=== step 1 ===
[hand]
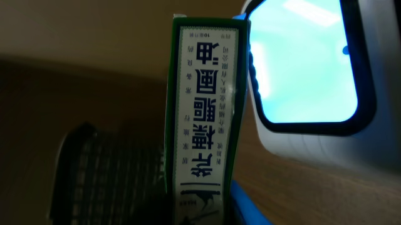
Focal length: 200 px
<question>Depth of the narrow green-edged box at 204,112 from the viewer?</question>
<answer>0.071 metres</answer>
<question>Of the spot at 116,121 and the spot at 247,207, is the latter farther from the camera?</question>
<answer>No</answer>
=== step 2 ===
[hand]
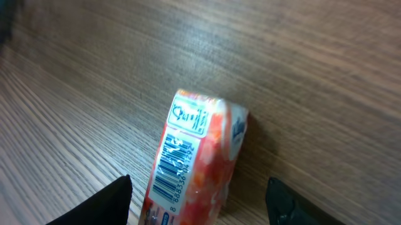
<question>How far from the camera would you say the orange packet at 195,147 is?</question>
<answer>0.077 metres</answer>
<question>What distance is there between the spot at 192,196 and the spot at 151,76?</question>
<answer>0.097 metres</answer>
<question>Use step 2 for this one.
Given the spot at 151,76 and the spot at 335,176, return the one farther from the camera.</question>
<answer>The spot at 151,76</answer>
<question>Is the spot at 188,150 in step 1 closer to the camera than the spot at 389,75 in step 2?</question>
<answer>Yes</answer>
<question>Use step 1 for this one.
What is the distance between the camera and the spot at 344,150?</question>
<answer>0.086 metres</answer>
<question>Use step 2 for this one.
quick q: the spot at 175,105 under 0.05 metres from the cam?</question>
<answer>No</answer>
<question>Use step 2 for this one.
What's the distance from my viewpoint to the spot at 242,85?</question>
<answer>0.124 metres</answer>
